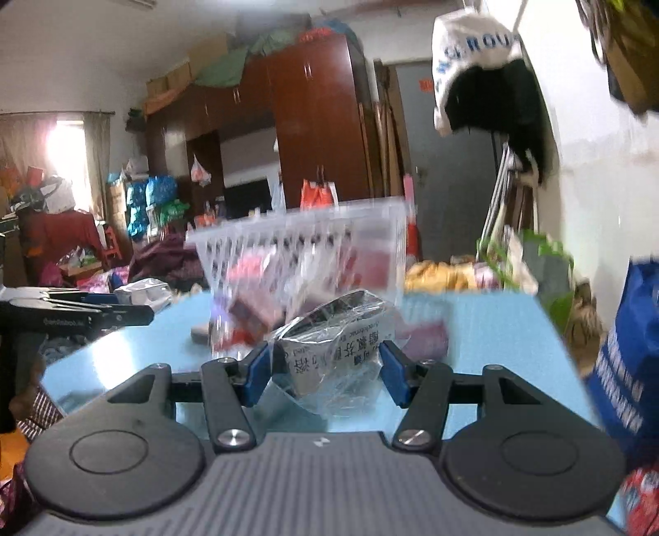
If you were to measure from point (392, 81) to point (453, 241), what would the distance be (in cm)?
157.7

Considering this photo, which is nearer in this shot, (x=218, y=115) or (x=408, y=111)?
(x=408, y=111)

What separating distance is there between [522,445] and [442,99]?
127.5 cm

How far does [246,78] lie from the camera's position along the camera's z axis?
2430mm

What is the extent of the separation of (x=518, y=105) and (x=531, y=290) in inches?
32.91

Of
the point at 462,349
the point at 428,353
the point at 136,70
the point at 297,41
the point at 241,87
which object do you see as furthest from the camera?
the point at 136,70

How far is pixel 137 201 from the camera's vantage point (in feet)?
9.478

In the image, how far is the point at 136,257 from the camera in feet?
4.511

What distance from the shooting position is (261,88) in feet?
7.918

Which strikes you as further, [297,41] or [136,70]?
[136,70]

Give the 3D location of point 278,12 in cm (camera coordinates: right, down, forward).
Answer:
(-48.7, -263.4, 221.4)

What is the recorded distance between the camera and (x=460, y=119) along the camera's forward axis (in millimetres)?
1052

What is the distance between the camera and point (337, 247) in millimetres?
296

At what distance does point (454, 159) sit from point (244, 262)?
247.6 centimetres

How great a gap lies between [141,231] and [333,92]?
242.1 centimetres

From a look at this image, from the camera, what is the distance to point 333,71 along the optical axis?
2149 millimetres

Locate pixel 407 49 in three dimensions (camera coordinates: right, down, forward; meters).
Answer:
(0.782, -2.178, 2.295)

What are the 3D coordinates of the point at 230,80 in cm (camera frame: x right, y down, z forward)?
(-94.5, -191.6, 246.9)

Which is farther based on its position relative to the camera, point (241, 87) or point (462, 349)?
point (241, 87)

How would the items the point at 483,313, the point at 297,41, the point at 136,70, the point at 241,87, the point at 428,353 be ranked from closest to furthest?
the point at 428,353, the point at 483,313, the point at 297,41, the point at 241,87, the point at 136,70

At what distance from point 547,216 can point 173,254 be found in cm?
173.9

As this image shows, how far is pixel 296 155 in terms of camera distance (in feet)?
8.166

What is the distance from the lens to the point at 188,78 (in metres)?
2.684
